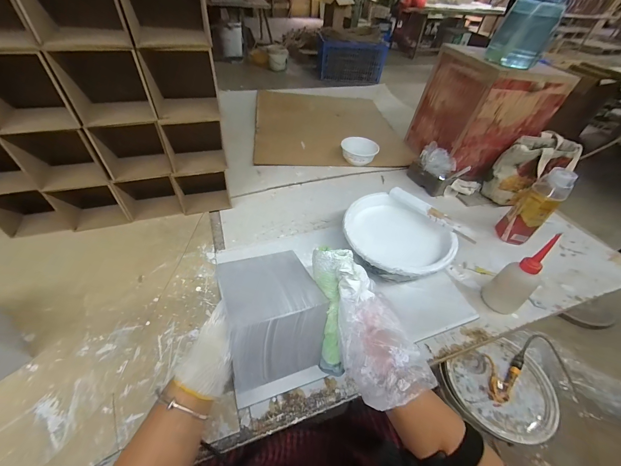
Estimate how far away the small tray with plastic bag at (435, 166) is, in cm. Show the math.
Opposite edges: (425, 145), (462, 175)
Actual size parallel to the image plane ≈ 13.9 cm
Apparent size = √((462 - 425)² + (175 - 145)²) = 48 px
Focal length ≈ 260 px
Distance from the camera = focal length × actual size / apparent size = 260 × 13.9 / 48 = 75.3 cm
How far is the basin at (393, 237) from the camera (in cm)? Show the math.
Opposite edges: (346, 210), (445, 267)
Actual size parallel to the image plane ≈ 24.0 cm
Apparent size = √((445 - 346)² + (267 - 210)²) = 114 px
Distance from the camera = focal length × actual size / apparent size = 260 × 24.0 / 114 = 54.7 cm
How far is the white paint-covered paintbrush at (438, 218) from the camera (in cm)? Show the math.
Opposite edges: (390, 190), (475, 238)
Actual size parallel to the image plane ≈ 20.9 cm
Apparent size = √((475 - 390)² + (238 - 190)²) = 98 px
Distance from the camera = focal length × actual size / apparent size = 260 × 20.9 / 98 = 55.4 cm
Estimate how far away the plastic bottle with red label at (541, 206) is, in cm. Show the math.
Opposite edges: (567, 169), (503, 241)
Actual size parallel to the image plane ≈ 22.3 cm
Apparent size = √((567 - 503)² + (241 - 169)²) = 96 px
Distance from the camera = focal length × actual size / apparent size = 260 × 22.3 / 96 = 60.4 cm
